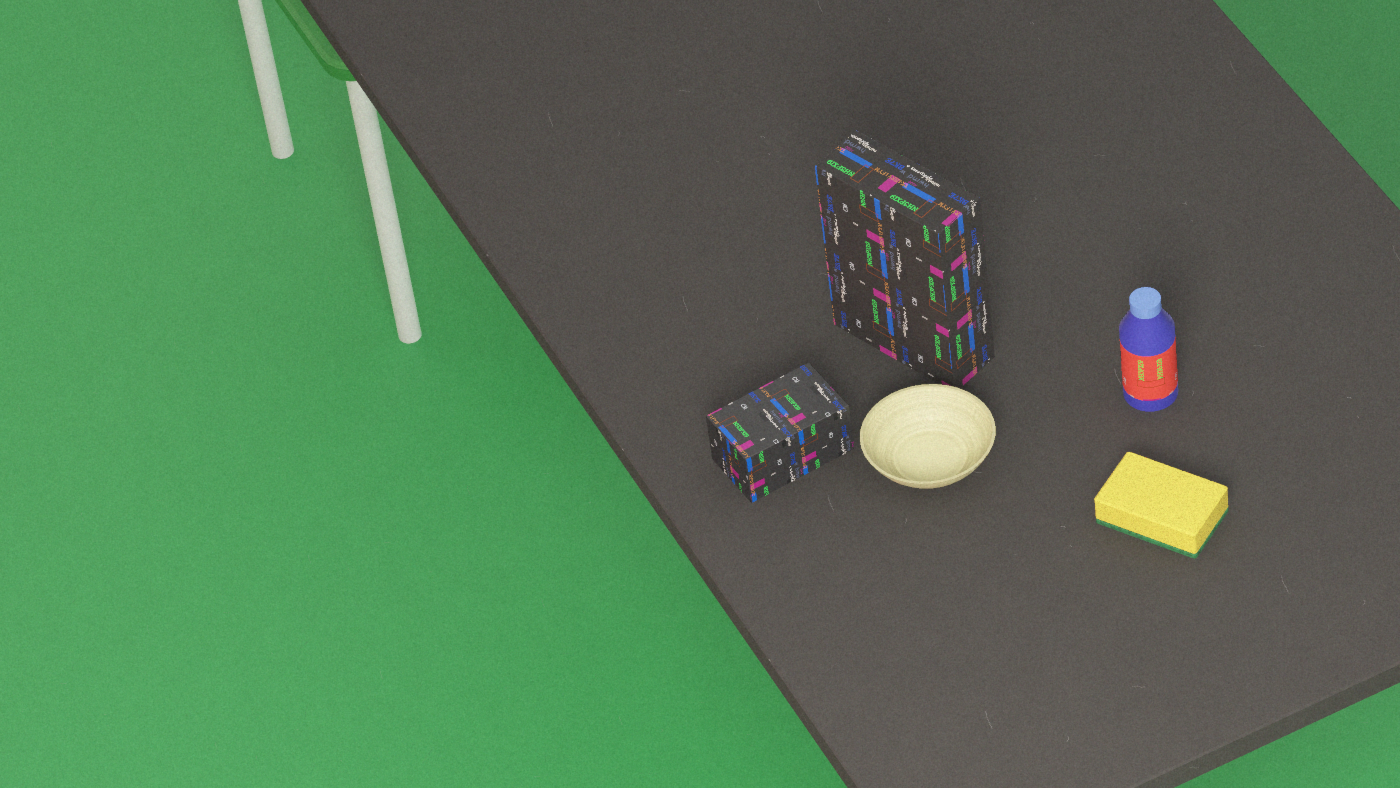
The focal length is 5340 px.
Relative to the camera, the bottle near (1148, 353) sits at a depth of 5.10 m.
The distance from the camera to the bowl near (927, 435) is 5.16 m.
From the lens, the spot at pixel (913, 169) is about 5.11 m away.
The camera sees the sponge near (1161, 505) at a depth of 5.03 m.
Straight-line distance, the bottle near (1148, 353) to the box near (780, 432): 0.36 m.
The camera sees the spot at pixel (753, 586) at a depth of 5.06 m.
